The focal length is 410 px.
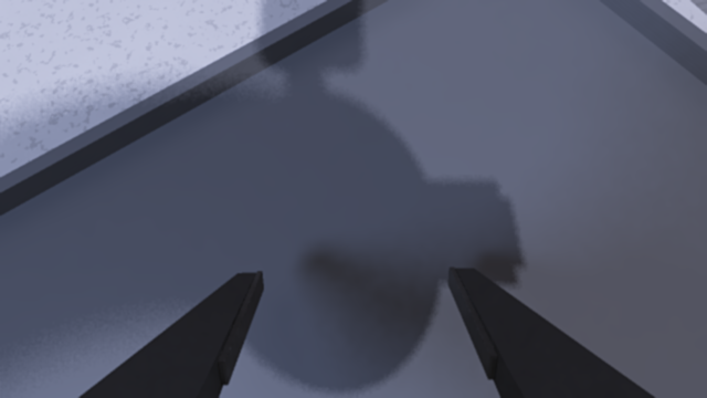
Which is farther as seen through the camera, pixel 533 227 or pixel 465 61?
pixel 465 61

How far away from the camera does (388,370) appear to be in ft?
0.376

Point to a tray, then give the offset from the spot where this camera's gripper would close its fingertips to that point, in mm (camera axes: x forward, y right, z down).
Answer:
[381,201], offset (24, 9, -20)

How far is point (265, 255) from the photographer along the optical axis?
130 millimetres

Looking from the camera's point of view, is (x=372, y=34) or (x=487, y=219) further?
(x=372, y=34)

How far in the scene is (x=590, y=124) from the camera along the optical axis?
13.8cm

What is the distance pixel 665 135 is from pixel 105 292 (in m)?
0.188

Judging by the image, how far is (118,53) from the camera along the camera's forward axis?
17.1 centimetres

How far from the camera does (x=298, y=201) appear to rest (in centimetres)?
13.6

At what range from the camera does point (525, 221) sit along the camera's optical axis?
12.7cm

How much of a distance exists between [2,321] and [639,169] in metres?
0.207

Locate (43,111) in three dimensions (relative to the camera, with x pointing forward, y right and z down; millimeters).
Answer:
(163, -123, -35)

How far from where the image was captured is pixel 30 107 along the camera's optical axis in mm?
164

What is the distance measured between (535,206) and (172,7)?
168 millimetres

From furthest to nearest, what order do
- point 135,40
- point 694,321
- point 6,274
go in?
point 135,40 → point 6,274 → point 694,321

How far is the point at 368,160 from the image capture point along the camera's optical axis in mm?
139

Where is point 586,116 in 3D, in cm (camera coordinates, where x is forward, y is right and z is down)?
(13.9, 7.9, -2.8)

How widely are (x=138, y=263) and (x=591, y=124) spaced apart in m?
0.157
